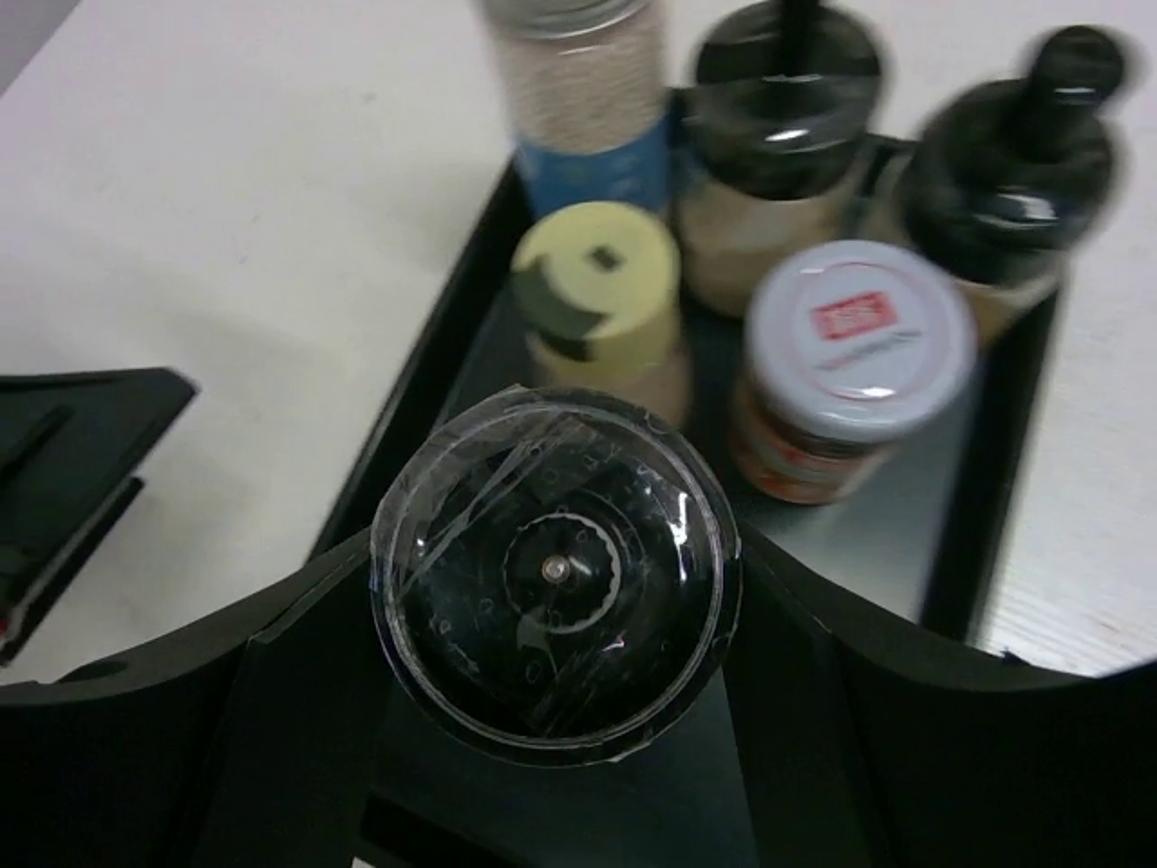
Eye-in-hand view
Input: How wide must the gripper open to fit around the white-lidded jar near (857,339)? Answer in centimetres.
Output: 6.0 centimetres
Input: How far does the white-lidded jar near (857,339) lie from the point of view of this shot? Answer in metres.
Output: 0.203 metres
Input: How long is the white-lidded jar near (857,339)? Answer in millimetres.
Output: 96 millimetres
